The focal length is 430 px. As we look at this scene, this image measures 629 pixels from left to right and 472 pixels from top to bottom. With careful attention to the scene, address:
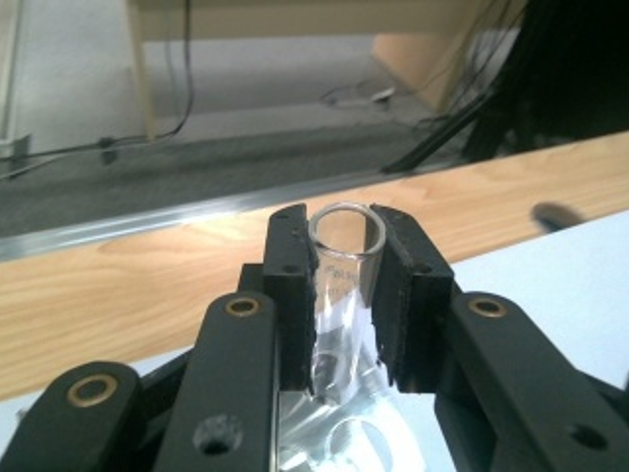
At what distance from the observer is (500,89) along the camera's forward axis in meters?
1.322

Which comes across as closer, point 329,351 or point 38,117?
point 329,351

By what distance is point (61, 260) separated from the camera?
0.848 feet

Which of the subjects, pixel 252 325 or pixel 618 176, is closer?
pixel 252 325

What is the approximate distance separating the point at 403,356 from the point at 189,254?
0.215 metres

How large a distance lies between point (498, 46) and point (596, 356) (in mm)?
1635

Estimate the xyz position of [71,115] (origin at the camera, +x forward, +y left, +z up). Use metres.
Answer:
(1.494, 0.879, 0.438)

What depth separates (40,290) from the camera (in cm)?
24.2

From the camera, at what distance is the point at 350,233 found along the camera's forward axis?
105mm

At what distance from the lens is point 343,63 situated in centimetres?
205.9

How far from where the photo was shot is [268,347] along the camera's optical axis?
0.064m

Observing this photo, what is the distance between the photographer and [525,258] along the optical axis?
11.36 inches

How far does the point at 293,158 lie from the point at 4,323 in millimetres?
1297

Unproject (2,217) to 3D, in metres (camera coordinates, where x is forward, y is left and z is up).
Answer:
(1.127, 0.859, 0.052)

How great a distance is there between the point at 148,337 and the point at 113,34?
2.208 metres

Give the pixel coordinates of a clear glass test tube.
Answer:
[344,295]

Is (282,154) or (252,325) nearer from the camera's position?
(252,325)

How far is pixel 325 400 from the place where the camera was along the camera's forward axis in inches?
4.14
